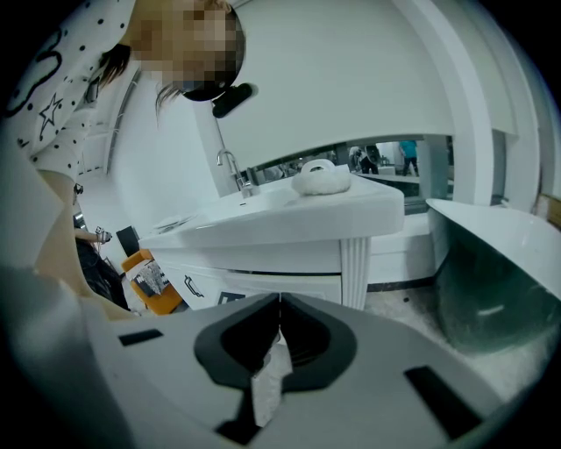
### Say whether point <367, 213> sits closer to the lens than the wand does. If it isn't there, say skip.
skip

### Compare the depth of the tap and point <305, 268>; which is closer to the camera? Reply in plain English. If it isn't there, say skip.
Pretty sure it's point <305, 268>.

